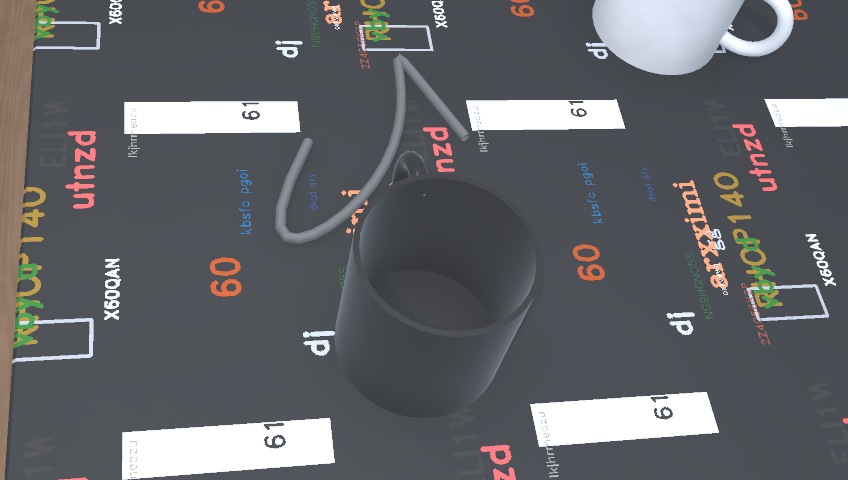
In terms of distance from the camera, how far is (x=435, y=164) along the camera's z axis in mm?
646

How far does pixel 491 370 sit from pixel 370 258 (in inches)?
3.48

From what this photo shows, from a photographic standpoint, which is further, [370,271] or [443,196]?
[370,271]

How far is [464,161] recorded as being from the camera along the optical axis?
651mm

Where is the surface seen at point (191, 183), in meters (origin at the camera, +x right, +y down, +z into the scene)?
(-0.134, -0.033, 0.609)

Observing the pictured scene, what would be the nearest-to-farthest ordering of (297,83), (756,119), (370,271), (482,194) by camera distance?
(482,194), (370,271), (297,83), (756,119)

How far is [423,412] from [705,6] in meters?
0.320

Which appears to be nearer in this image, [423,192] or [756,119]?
[423,192]

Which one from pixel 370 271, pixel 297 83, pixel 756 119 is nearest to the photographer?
pixel 370 271

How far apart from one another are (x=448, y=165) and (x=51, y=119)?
23.6 cm

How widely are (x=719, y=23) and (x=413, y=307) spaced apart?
28.6 cm

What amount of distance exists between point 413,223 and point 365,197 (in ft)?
0.229

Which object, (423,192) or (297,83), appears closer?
(423,192)

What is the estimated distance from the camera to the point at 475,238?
55.9cm

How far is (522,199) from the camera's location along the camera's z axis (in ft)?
2.107

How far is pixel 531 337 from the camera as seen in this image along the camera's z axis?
0.591m

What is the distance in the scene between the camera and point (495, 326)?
0.484 m

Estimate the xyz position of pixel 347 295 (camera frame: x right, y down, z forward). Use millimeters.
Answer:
(-37, 27, 516)

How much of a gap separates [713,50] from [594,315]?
23.0 cm

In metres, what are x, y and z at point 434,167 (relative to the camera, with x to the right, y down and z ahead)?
(0.006, -0.044, 0.644)

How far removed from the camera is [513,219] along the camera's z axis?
525mm

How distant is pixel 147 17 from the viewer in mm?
672

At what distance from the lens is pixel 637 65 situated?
0.718 metres
